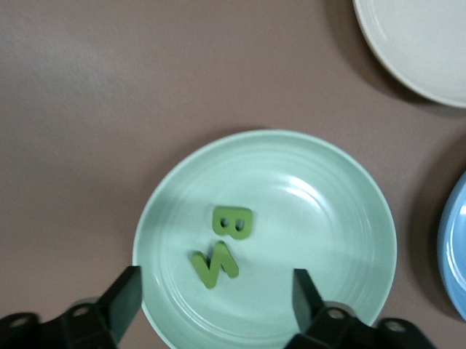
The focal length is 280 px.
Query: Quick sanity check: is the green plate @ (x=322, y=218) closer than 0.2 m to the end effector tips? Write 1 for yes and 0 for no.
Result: 1
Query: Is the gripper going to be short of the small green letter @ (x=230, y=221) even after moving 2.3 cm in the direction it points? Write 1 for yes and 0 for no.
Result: 1
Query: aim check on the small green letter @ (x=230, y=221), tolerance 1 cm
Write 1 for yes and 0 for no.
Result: 0
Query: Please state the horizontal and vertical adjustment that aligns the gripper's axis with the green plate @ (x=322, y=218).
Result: 0.080 m right, 0.024 m up
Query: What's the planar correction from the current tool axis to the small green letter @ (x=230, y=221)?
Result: 0.007 m right, 0.024 m up
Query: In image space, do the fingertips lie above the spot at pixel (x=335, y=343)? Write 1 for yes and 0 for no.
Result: 1
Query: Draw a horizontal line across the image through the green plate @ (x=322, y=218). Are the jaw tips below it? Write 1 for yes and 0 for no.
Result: 1
